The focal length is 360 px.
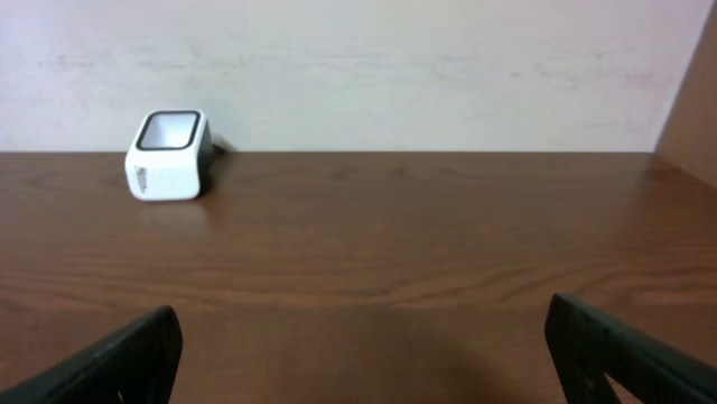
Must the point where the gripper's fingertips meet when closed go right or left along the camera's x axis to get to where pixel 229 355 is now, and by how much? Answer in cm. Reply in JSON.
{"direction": "left", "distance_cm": 9.5}

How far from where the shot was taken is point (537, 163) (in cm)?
55.8

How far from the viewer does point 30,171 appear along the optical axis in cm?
54.2

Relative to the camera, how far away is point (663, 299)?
1.040 feet

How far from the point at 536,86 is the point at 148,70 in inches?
22.80

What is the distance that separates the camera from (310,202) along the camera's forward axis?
0.463 meters

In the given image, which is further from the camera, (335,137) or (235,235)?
(335,137)

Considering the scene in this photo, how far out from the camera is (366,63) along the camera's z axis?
1.735 ft

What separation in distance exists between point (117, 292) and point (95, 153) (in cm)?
37.9

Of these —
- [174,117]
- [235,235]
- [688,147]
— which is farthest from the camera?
[688,147]

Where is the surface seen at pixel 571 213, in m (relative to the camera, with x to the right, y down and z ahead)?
(0.261, 0.016, 0.436)

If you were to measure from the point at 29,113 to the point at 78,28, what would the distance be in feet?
0.571

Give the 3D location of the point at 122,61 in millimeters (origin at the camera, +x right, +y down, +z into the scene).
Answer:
(-340, -203, 526)

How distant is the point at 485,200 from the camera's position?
465 mm

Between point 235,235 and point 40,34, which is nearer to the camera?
point 235,235

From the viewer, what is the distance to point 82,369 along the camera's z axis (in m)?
0.065

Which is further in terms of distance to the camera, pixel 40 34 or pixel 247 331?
pixel 40 34

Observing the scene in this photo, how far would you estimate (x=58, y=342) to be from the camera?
11.20 inches

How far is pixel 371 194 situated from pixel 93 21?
0.455m

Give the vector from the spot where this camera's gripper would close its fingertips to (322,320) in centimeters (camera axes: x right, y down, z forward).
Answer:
(-2.7, 6.4, 20.7)

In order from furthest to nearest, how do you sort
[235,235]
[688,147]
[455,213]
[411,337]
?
[688,147] → [455,213] → [235,235] → [411,337]

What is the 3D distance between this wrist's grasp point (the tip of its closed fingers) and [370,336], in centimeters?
20.6

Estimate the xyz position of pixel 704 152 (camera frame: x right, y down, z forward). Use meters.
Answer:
(0.496, -0.069, 0.512)

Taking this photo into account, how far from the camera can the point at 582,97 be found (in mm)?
551

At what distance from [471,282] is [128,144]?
57.0cm

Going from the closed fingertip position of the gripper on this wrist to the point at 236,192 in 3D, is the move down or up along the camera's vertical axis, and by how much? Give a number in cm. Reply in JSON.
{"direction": "up", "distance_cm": 4.6}

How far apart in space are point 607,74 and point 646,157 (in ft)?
0.515
